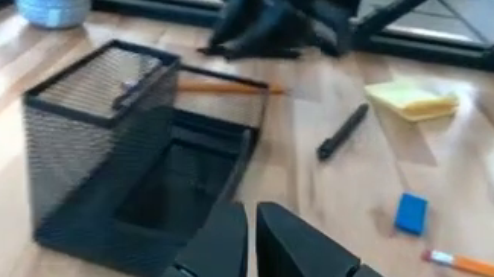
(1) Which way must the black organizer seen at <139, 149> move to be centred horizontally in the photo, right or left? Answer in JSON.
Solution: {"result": "right"}
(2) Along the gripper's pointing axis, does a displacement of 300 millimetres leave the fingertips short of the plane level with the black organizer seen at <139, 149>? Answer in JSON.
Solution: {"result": false}
